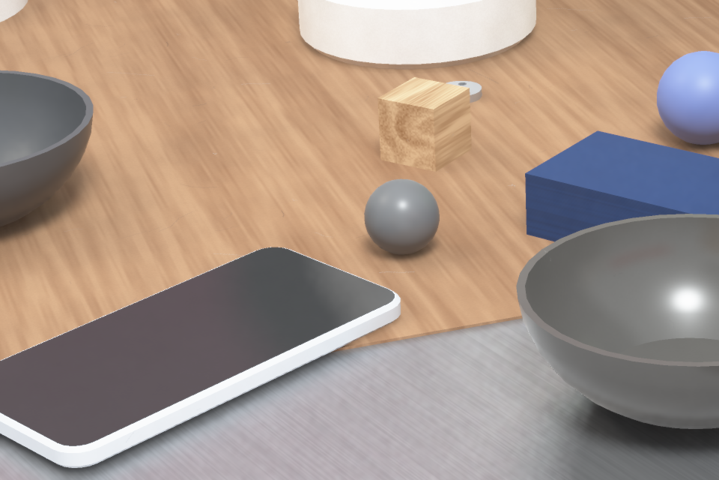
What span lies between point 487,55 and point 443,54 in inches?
0.96

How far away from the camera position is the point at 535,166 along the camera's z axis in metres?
1.025

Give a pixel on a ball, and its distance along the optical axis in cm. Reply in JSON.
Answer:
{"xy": [401, 217], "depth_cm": 93.2}

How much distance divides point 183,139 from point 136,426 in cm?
27.8

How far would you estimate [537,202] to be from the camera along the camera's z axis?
95.2 centimetres

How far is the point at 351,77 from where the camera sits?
1.134 m

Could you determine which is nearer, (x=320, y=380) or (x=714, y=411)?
(x=714, y=411)

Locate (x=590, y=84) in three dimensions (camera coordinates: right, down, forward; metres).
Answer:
(0.106, -0.071, 1.110)

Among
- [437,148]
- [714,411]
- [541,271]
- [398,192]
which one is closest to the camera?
[714,411]

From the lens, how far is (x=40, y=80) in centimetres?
103.6

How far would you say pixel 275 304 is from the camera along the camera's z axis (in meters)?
0.896

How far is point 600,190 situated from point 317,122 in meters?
0.191

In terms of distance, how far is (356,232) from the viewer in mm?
971

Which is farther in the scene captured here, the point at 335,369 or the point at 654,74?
the point at 654,74

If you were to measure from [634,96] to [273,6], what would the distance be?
8.88 inches

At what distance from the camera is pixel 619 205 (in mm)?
927

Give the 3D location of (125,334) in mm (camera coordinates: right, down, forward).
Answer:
(-85, 34, 879)

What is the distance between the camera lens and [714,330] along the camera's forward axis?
34.05 inches
